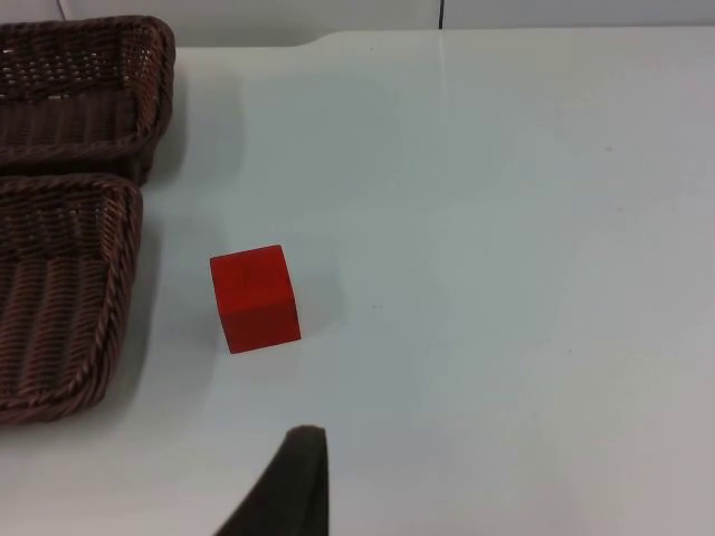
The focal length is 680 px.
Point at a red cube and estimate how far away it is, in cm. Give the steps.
Position in the image: (251, 279)
Edge pixels: (246, 252), (264, 346)
Span in the image = √((264 − 246)² + (346 − 252)²) = 96 px
Actual span ≈ 6.5 cm
Distance from the camera = focal length × actual span / span in the image = 680 × 6.5 / 96 = 46.0 cm
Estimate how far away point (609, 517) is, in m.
0.387
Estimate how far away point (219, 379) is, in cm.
45.1
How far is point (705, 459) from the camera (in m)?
0.408
